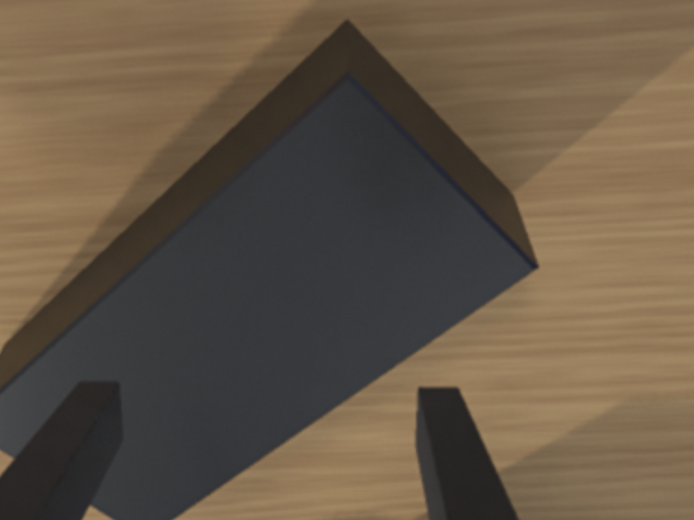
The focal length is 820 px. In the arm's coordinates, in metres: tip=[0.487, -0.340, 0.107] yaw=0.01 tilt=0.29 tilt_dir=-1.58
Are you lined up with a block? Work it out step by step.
Block: at (267, 284)
Where the gripper would land: (282, 288)
Offset right in the image ≈ -0.003 m
Offset up in the image ≈ 0.001 m
Image right, in the arm's axes = (cos(yaw), sin(yaw)) = (cos(0.01), sin(0.01)) = (1.000, 0.010)
Image up, in the arm's axes = (-sin(yaw), cos(yaw)) = (-0.010, 1.000)
Move = offset right × image right + offset up × image up = -0.003 × (1.000, 0.010) + 0.001 × (-0.010, 1.000) = (-0.003, 0.001) m
New position = tip + move = (0.487, -0.340) + (-0.003, 0.001) = (0.484, -0.339) m
Length of the move = √((-0.003)² + 0.001²) = 0.003 m
Lined up (within 0.02 m)? 0.003 < 0.02, so yes
